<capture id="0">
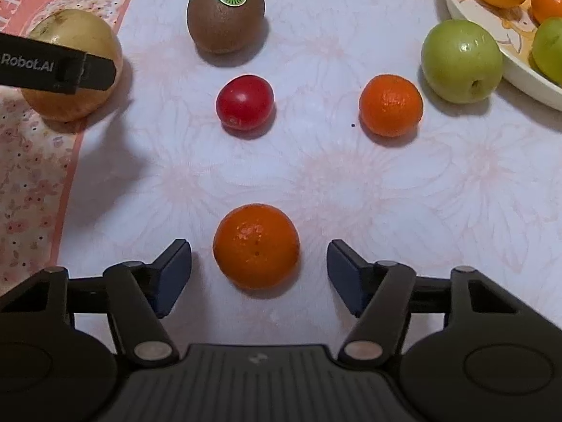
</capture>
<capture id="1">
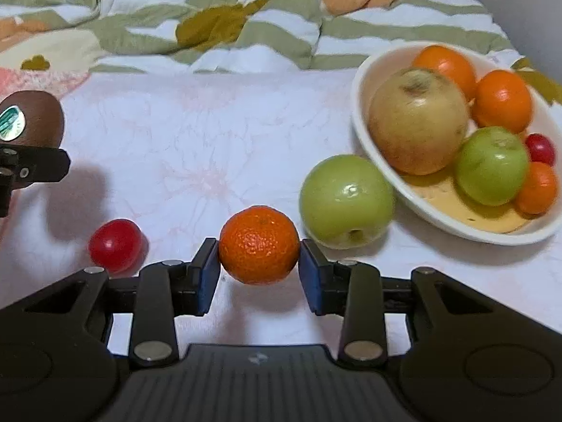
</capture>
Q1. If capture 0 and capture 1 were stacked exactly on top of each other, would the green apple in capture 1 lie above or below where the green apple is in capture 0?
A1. below

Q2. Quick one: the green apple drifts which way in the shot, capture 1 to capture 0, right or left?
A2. right

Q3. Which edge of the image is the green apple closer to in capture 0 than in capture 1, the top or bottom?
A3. top

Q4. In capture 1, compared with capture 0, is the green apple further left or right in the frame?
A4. left

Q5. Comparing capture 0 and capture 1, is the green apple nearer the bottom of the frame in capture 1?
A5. yes

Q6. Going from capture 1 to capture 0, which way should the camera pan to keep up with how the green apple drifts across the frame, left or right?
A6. right

